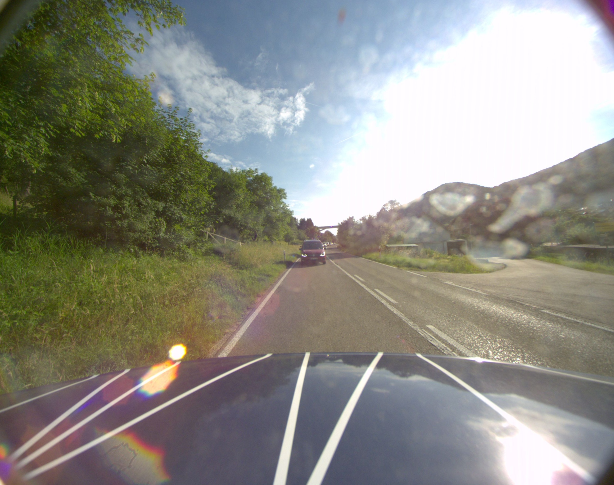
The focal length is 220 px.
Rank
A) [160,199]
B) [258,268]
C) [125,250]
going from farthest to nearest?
[258,268] > [160,199] > [125,250]

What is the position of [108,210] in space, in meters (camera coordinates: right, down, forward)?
(-5.56, -0.97, 5.99)

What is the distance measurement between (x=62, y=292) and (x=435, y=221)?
48088mm

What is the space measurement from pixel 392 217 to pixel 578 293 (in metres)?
25.0

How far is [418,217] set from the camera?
42880mm

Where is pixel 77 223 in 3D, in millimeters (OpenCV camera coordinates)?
(-6631, -618, 6197)

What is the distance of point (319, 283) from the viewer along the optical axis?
8.71 metres

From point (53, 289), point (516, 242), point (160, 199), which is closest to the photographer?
point (53, 289)

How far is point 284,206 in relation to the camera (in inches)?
1398

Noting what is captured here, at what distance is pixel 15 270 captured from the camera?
15.0ft

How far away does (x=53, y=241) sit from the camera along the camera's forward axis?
5.54m

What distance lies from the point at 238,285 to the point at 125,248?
3691mm

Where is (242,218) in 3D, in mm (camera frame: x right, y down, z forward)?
(-6199, -2480, 20326)

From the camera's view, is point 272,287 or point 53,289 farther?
point 272,287

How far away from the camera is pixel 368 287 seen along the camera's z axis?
24.9 ft

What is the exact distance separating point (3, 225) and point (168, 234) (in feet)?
14.5

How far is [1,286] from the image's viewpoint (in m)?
3.84

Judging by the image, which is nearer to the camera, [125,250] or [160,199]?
[125,250]

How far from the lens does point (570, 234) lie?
127ft

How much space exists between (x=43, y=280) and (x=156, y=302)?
6.15ft

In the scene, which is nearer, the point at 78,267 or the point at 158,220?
the point at 78,267

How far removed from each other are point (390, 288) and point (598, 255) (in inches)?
1004

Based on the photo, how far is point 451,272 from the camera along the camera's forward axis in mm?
11534
